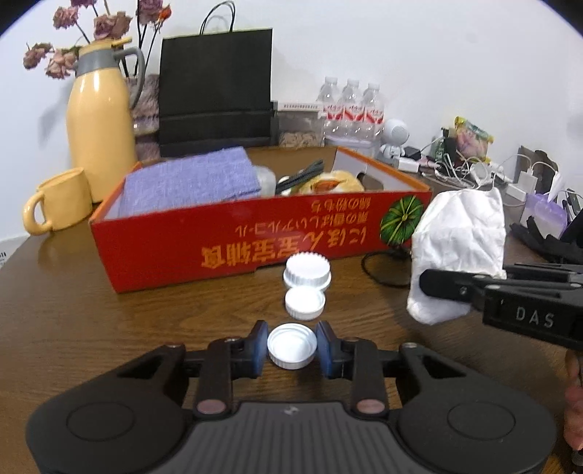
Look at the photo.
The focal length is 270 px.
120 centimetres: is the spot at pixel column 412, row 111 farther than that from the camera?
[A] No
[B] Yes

A

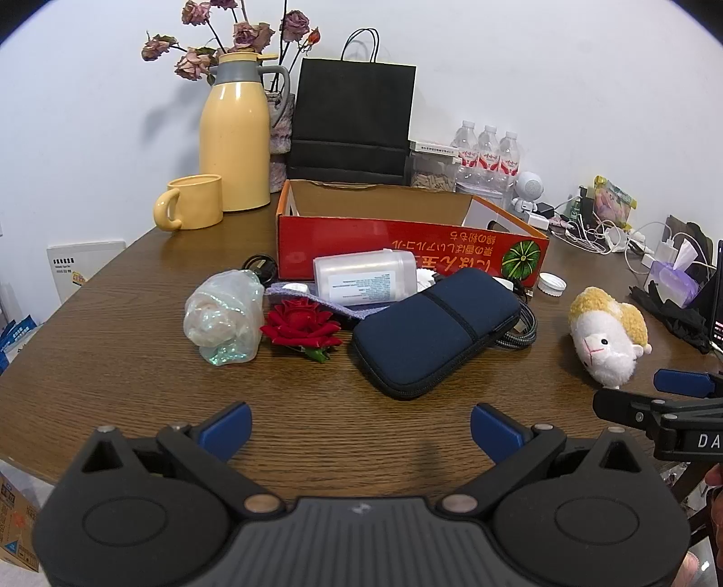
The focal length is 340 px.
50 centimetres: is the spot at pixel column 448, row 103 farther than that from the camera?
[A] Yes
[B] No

A

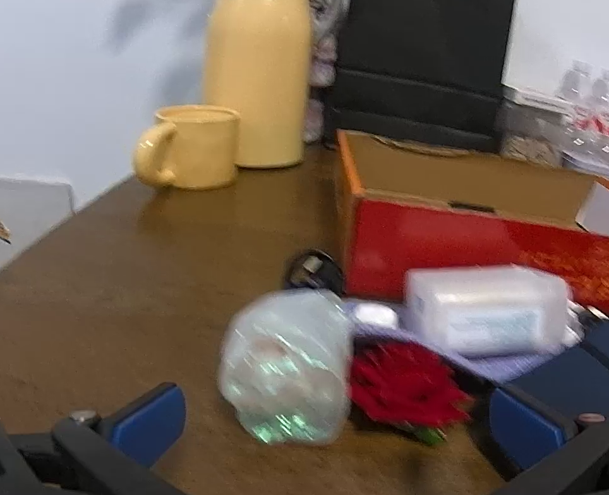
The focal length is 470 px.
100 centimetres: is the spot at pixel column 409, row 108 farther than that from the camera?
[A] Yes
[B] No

B

